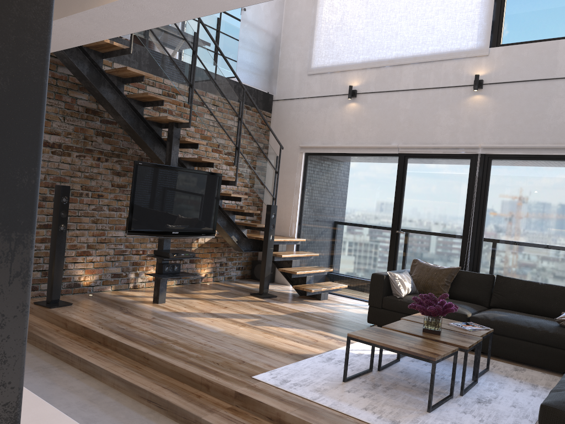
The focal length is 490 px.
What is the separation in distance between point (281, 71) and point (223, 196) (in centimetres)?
256

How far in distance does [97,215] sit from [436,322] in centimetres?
389

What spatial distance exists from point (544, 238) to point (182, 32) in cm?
452

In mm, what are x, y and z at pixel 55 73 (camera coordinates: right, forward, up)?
(-2357, 5078, 1519)

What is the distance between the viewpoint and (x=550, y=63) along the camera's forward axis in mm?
5389

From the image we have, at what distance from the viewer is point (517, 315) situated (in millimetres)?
4679

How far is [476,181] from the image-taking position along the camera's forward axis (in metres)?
5.81

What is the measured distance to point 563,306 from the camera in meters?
4.76

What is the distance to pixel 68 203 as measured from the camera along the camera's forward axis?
193 inches

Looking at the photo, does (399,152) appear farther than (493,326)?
Yes

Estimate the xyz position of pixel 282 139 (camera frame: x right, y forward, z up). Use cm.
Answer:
(0, 767, 125)

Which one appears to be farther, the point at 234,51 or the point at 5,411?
the point at 234,51

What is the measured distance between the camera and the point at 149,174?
4.96m

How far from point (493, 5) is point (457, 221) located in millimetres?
2576

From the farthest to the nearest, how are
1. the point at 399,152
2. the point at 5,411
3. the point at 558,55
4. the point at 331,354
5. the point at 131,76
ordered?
the point at 399,152, the point at 558,55, the point at 131,76, the point at 331,354, the point at 5,411

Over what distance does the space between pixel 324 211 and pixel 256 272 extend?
1446 millimetres

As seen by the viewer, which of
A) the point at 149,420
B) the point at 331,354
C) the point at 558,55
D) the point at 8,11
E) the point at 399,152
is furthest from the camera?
the point at 399,152

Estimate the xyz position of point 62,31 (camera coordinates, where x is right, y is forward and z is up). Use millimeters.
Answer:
(-1456, 3241, 1243)

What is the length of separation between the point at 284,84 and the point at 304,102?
529 mm

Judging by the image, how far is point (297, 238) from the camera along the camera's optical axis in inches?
291

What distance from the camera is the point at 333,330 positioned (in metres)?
4.95

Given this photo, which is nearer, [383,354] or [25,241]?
[25,241]

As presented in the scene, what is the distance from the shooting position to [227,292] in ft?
21.1
